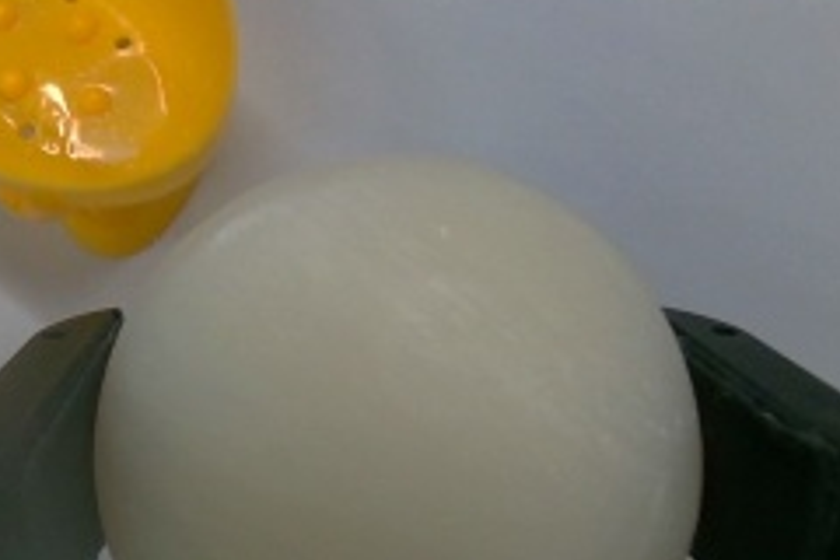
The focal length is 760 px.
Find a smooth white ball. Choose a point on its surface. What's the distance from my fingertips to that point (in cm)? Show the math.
Where the fingertips would meet: pixel (374, 355), depth ≈ 11.2 cm
Smooth white ball: pixel (400, 446), depth ≈ 7.3 cm
Forward = object depth - fingertip depth = 7.3 - 11.2 = -3.9 cm
Right of the fingertips ≈ -0.1 cm
Down from the fingertips ≈ 0.6 cm
Straight-line distance = √(forward² + right² + down²) = √((-3.9)² + (-0.1)² + 0.6²) = 3.9 cm
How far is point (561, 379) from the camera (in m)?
0.07
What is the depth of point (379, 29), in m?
0.21
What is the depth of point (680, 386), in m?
0.08
